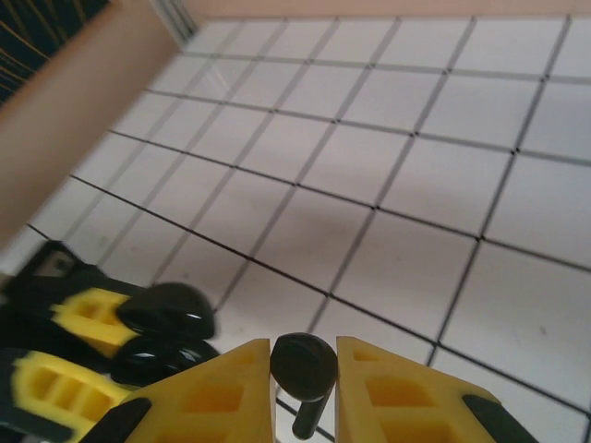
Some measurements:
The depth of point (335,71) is 19.6 in.
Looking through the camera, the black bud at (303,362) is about 3.2 in away.
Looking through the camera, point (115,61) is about 26.7 in away.
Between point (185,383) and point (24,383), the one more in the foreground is point (185,383).
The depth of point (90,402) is 5.4 in.
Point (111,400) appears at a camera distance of 5.5 in.
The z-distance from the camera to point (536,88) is 14.7 in.
